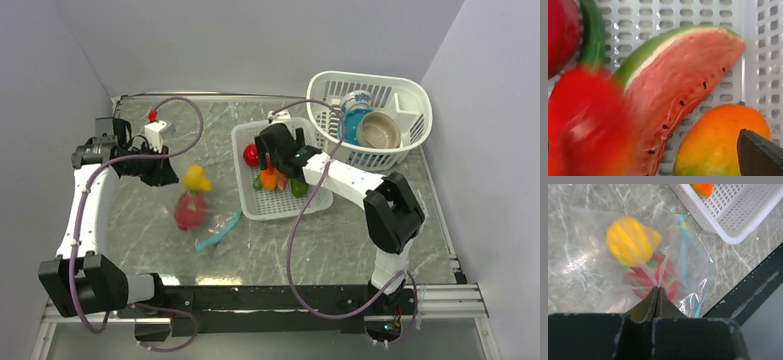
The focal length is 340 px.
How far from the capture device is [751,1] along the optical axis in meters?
0.267

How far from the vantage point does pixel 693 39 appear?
227 millimetres

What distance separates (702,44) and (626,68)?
0.178ft

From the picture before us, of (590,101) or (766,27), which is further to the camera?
(766,27)

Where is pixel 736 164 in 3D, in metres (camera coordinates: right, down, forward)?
(0.043, 0.046, 0.203)

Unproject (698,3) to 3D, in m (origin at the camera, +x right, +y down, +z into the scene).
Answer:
(0.026, -0.067, 0.270)

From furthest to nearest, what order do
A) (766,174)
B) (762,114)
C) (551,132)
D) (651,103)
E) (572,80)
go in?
1. (762,114)
2. (651,103)
3. (572,80)
4. (551,132)
5. (766,174)

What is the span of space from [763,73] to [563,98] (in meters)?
0.146

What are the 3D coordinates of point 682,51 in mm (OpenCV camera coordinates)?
(11, -24, 225)

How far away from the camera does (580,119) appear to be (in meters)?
0.172

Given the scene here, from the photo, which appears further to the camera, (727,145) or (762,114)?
(762,114)

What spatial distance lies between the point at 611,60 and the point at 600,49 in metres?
0.024

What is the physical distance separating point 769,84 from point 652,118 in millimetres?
88

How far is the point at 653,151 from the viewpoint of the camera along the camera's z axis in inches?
9.12

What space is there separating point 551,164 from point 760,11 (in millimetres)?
186

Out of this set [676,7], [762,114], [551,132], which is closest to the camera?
[551,132]

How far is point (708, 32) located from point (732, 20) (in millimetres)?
51

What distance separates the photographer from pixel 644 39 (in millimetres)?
263

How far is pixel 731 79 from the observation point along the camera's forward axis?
26.2 centimetres

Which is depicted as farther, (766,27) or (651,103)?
(766,27)

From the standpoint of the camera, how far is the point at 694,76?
0.763 ft

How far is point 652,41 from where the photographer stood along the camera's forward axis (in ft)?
0.761

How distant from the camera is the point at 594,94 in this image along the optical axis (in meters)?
0.185
